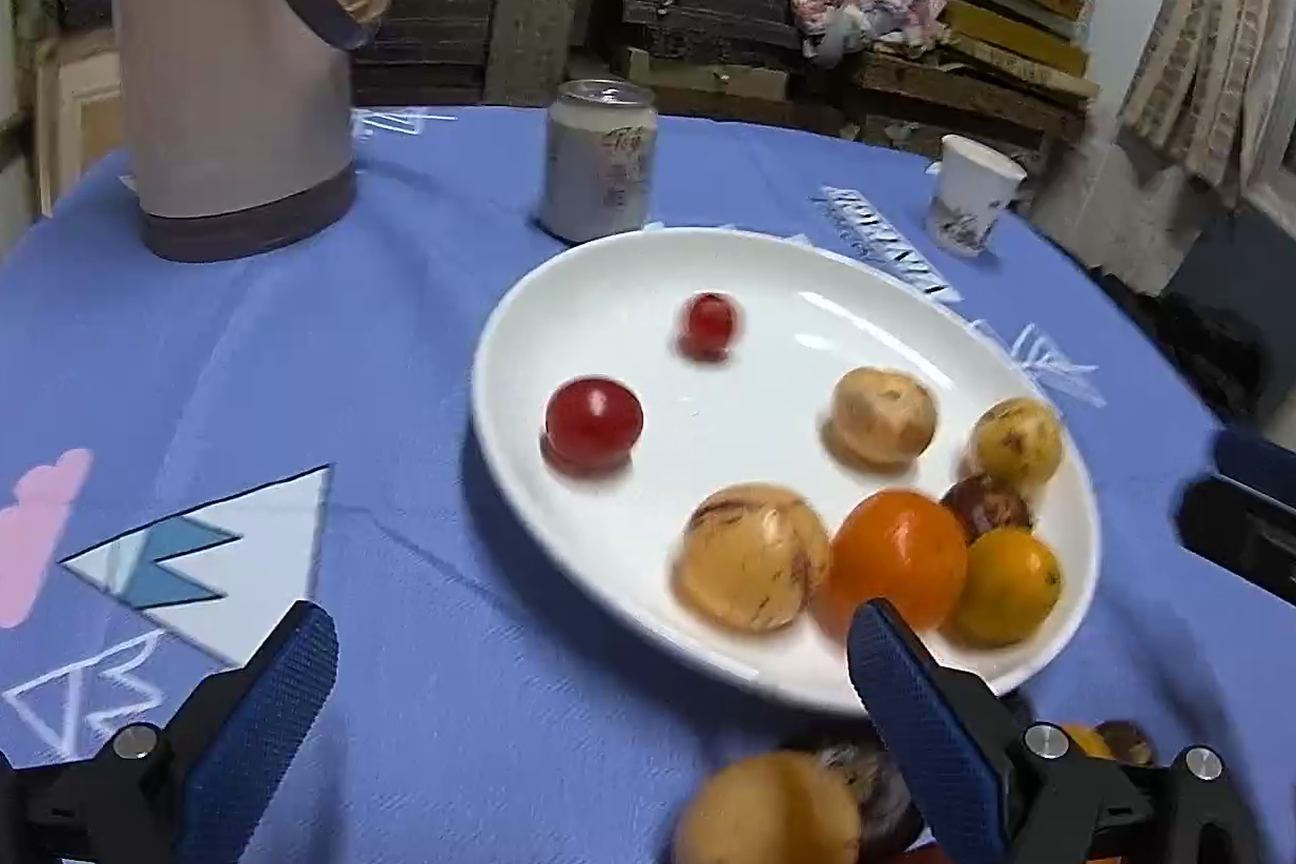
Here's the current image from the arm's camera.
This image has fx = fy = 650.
Please work out how wide the red fruit at (x=593, y=417) is. I need it in cm. Leave out the unit.
3.3

Okay, the paper cup versus the drink can at (x=599, y=143): which one's closer to the camera?
drink can

For the log: distance between the drink can at (x=599, y=143) and the red fruit at (x=593, y=417), in cm? Leave out the unit.
18.5

